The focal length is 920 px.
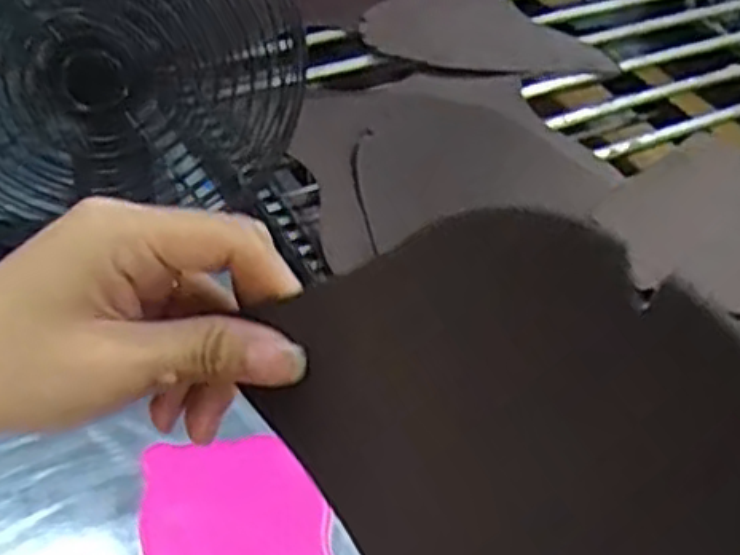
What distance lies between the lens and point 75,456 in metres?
0.539

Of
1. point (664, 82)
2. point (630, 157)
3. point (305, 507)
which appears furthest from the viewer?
point (664, 82)

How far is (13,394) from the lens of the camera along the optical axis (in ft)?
0.856

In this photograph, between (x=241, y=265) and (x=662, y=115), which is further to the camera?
(x=662, y=115)

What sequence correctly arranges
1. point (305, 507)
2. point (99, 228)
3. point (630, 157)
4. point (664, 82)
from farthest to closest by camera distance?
point (664, 82), point (630, 157), point (305, 507), point (99, 228)

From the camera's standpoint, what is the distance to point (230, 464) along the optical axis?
1.712ft

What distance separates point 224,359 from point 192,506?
26.0cm

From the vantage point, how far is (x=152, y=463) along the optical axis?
52.9 cm

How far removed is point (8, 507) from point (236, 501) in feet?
0.424

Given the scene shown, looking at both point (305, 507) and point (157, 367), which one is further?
point (305, 507)

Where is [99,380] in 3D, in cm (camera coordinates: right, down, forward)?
(-7.6, 2.9, 26.1)

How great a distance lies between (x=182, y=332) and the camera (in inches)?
10.64

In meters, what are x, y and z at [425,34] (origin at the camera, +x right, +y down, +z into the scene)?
(0.057, -0.252, 0.961)

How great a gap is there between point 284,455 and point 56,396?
10.55 inches

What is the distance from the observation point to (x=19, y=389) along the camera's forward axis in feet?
0.849

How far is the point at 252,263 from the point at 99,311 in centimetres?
4.5

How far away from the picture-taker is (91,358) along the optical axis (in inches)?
10.20

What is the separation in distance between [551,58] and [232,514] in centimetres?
63.8

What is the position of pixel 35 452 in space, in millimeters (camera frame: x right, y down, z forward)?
(-196, 103, 543)

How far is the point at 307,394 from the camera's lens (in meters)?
0.275

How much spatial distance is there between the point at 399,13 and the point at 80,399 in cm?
78.6

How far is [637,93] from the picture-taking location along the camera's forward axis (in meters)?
0.901

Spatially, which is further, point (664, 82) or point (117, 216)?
point (664, 82)
